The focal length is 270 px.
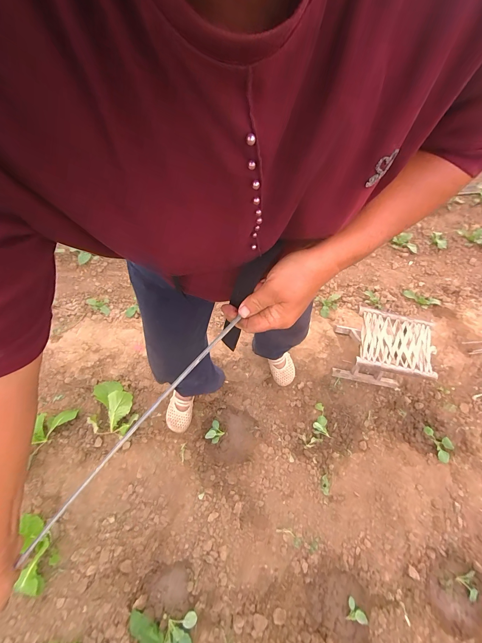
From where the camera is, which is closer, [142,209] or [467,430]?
[142,209]

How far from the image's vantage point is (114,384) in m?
1.200

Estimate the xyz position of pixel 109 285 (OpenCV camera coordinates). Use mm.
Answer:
(-696, -190, 1448)

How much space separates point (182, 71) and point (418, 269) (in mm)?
1764

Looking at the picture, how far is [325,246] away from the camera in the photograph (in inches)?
11.15

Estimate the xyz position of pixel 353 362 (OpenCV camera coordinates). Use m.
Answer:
(0.494, 0.180, 1.203)

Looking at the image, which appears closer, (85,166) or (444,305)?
(85,166)

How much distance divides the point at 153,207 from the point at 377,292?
4.693 ft

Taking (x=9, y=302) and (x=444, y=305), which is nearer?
(x=9, y=302)

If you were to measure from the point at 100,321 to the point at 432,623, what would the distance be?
1.629 m

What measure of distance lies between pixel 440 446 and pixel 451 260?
3.500 ft

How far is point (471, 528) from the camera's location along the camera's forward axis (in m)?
0.974

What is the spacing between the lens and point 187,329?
2.160 ft

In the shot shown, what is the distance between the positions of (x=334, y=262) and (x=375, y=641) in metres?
1.187

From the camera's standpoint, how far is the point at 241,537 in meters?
0.953

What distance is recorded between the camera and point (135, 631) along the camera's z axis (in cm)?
80.6

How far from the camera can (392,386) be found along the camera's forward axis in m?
1.205

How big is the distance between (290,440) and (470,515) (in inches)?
26.77

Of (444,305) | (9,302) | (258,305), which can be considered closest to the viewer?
(9,302)

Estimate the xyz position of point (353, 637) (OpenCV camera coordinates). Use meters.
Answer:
(0.343, 0.961, 0.832)

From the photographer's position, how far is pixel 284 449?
110.8 centimetres

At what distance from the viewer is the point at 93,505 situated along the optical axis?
1003 millimetres

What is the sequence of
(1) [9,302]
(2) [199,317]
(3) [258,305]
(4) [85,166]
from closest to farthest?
(4) [85,166]
(1) [9,302]
(3) [258,305]
(2) [199,317]
